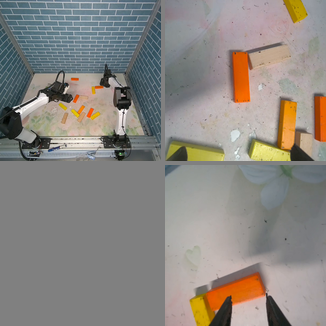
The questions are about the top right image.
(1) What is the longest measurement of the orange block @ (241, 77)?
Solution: around 0.087 m
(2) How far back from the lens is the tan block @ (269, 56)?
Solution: around 0.223 m
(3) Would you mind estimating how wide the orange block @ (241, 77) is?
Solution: around 0.029 m
